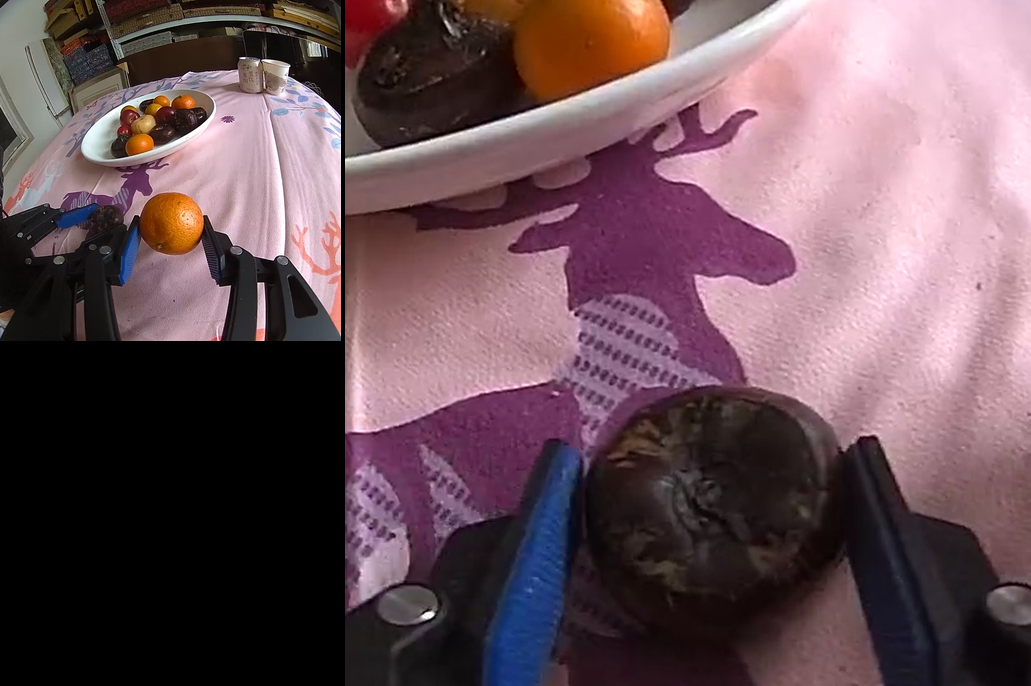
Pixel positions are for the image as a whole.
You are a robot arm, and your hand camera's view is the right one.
Determine the physical width of the dark passion fruit near (712, 522). 3.8 centimeters
Given the dark passion fruit near (712, 522) and the pink deer-print tablecloth near (970, 48), return the one farther from the camera. the pink deer-print tablecloth
